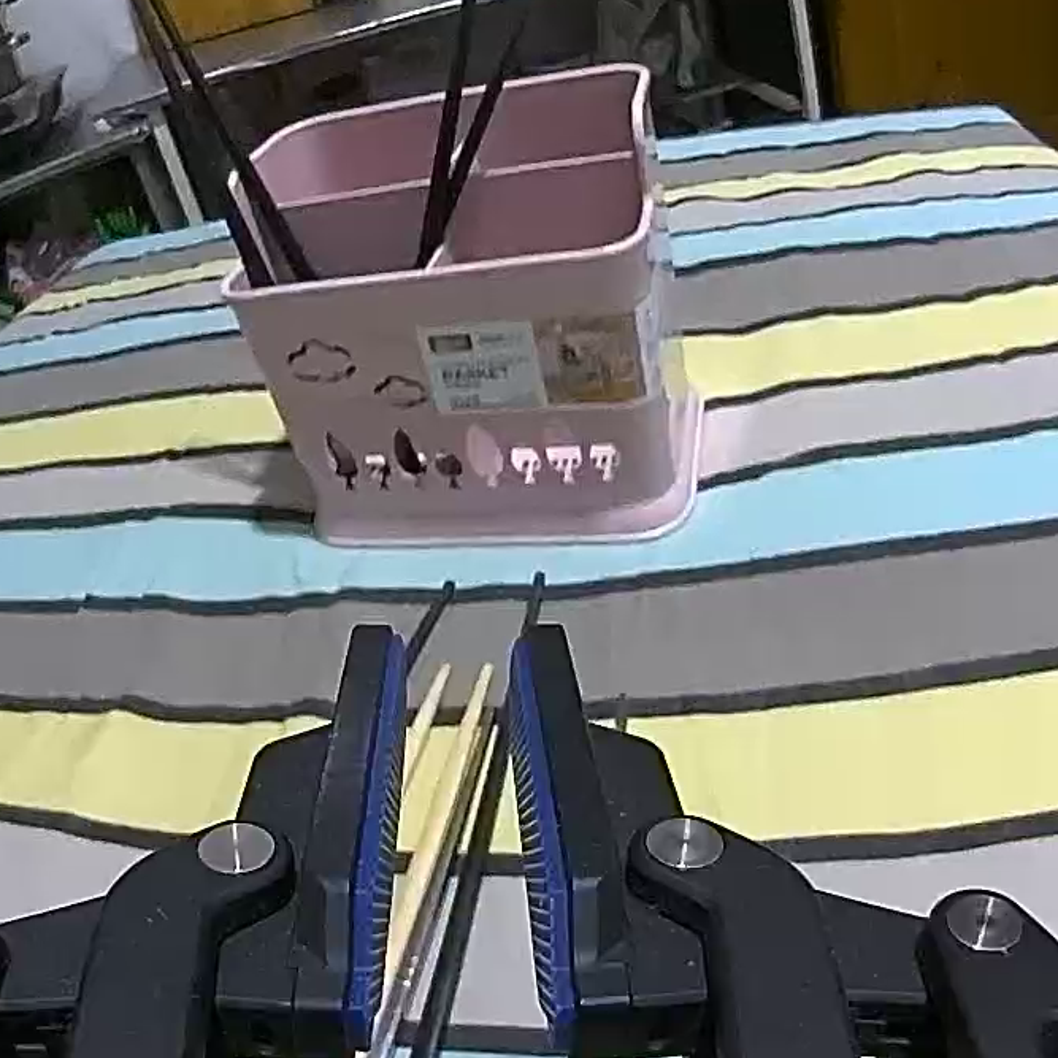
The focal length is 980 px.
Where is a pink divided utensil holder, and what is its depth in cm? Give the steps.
Location: (486, 397)
Endpoints: (257, 358), (669, 293)
Span in pixels = √((669 − 257)² + (358 − 293)²) = 417 px
Physical span ≈ 14.1 cm
Distance from the camera = focal length × physical span / span in pixels = 980 × 14.1 / 417 = 33.1 cm
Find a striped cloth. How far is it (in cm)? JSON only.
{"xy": [1023, 590], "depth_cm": 25.6}
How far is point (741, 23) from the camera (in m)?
1.65
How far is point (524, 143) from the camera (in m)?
0.36
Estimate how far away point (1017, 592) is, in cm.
25.7
